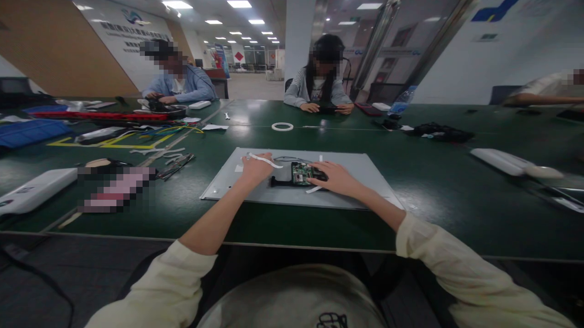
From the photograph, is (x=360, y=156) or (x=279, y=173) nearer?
(x=279, y=173)

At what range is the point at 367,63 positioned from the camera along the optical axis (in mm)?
2520

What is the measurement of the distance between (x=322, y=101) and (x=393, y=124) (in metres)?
0.67

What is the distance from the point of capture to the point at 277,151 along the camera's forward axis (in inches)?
19.92

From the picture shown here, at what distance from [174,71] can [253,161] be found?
1.34 metres

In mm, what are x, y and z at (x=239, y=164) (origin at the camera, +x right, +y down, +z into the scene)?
(-165, 1, 428)

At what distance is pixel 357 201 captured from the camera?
33.3 centimetres

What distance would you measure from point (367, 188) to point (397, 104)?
0.93 m

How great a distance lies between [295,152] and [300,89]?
972 millimetres

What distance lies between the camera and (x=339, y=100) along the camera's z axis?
104.4 centimetres

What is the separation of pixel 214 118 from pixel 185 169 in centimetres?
51.2

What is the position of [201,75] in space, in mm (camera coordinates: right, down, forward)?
(-730, -948, 1040)

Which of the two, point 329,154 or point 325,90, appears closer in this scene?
point 329,154

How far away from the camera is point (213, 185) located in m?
0.35

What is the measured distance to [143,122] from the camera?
660 mm

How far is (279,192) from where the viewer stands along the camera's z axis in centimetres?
34.5

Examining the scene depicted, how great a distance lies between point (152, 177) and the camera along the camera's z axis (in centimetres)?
37.4

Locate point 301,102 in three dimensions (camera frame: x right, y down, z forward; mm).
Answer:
(58, -553, 936)

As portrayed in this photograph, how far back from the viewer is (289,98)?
3.272 feet

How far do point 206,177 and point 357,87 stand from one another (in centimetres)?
356.1

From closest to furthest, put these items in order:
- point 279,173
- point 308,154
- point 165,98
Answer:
point 279,173, point 308,154, point 165,98

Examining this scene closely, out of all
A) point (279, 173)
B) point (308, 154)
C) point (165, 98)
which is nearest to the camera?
point (279, 173)
